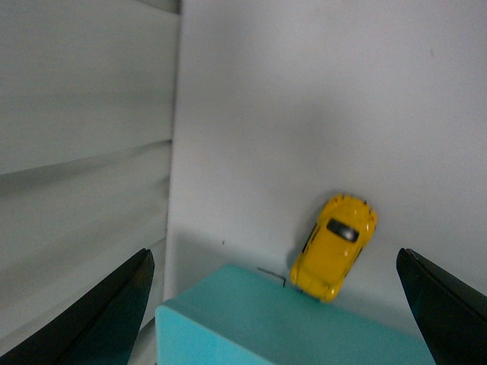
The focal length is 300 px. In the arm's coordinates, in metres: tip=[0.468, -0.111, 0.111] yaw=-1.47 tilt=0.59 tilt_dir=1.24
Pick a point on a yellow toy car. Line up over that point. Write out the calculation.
Yellow toy car: at (344, 230)
Spot straight below the gripper: (367, 161)
Offset right in the picture ≈ -0.005 m
Offset up in the picture ≈ -0.052 m
Picture right, in the arm's axes = (cos(yaw), sin(yaw)) = (cos(-1.47), sin(-1.47)) = (0.101, -0.995)
Picture up, in the arm's axes = (-sin(yaw), cos(yaw)) = (0.995, 0.101)
Move = offset right * picture right + offset up * picture up = -0.005 * (0.101, -0.995) + (-0.052) * (0.995, 0.101) = (-0.052, 0.000) m
Goal = tip + move = (0.468, -0.111) + (-0.052, 0.000) = (0.416, -0.111) m
Distance to move = sqrt((-0.052)^2 + 0.000^2) = 0.052 m
Lined up to begin with (within 0.02 m)? 0.052 >= 0.02, so no
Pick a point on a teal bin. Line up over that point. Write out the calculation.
Teal bin: at (236, 318)
Spot straight below the gripper: (367, 161)
Offset right in the picture ≈ -0.075 m
Offset up in the picture ≈ -0.135 m
Picture right, in the arm's axes = (cos(yaw), sin(yaw)) = (cos(-1.47), sin(-1.47)) = (0.101, -0.995)
Picture up, in the arm's axes = (-sin(yaw), cos(yaw)) = (0.995, 0.101)
Move = offset right * picture right + offset up * picture up = -0.075 * (0.101, -0.995) + (-0.135) * (0.995, 0.101) = (-0.142, 0.061) m
Goal = tip + move = (0.468, -0.111) + (-0.142, 0.061) = (0.326, -0.050) m
Distance to move = sqrt((-0.142)^2 + 0.061^2) = 0.155 m
Lined up to begin with (within 0.02 m)? 0.155 >= 0.02, so no
